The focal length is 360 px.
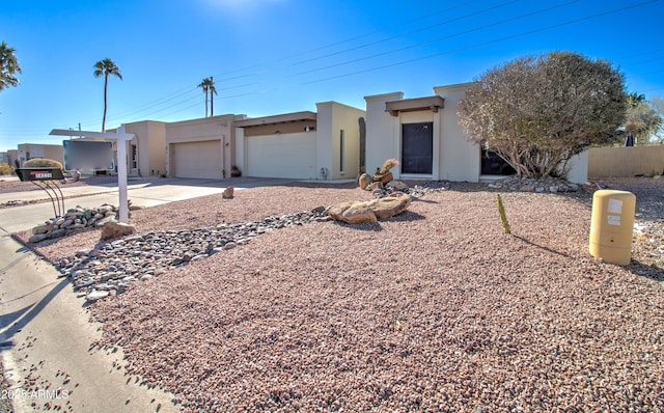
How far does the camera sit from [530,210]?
6.93 meters

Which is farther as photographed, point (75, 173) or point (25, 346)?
point (75, 173)

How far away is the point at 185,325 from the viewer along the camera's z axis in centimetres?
337

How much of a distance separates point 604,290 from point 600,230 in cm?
98

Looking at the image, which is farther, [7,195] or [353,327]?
[7,195]

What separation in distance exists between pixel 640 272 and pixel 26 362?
6000 mm

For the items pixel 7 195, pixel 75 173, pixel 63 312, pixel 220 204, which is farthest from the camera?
pixel 75 173

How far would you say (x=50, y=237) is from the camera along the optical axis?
7.27 meters

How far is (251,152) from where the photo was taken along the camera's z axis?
2056cm

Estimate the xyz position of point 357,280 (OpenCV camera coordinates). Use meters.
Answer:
(0.28, 0.82, 3.96)

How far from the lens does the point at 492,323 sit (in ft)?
9.75

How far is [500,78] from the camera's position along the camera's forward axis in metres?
10.6

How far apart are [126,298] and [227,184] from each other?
42.6 ft

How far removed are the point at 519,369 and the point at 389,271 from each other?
1.84 metres

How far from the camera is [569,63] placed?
991cm

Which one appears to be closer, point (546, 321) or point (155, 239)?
point (546, 321)

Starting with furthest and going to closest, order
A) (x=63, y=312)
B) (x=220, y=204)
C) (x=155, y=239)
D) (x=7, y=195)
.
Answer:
(x=7, y=195) → (x=220, y=204) → (x=155, y=239) → (x=63, y=312)

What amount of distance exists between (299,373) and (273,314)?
87 centimetres

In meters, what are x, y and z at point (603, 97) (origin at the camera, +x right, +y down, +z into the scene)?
(7.16, -2.89, 9.51)

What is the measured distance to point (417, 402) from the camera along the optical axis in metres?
2.24

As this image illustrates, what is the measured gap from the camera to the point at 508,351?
2633mm

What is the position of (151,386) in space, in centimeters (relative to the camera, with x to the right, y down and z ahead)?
(-133, 133, 266)

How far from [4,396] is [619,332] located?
15.4 ft
